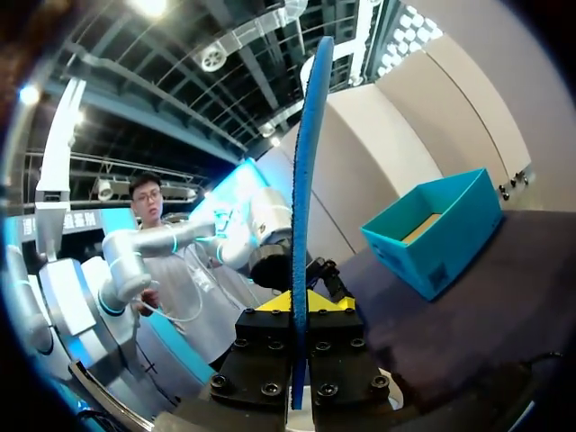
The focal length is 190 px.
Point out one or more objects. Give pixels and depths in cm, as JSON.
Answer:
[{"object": "insole", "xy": [310, 163], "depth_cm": 7.4}]

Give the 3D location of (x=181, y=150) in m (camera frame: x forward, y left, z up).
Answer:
(4.437, 3.458, 2.052)

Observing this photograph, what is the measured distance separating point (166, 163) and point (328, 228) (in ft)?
16.684

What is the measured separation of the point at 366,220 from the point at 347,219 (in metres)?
0.194

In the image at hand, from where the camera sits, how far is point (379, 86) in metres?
1.585

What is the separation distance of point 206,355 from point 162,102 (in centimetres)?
482.1

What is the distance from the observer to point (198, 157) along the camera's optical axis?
203.53 inches

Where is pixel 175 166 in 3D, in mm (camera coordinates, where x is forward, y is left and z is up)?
(4696, 3828, 1663)

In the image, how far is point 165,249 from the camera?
552 mm

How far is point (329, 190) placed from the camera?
1.831 metres

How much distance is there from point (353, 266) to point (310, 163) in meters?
0.744

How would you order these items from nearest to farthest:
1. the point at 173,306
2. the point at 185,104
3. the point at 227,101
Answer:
the point at 173,306 → the point at 185,104 → the point at 227,101

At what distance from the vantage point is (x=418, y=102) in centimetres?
142.3

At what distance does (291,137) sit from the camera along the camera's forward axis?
1810 millimetres

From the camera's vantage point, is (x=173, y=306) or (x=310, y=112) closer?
(x=310, y=112)

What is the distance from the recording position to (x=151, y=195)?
0.709 m

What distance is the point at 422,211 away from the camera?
0.619 metres
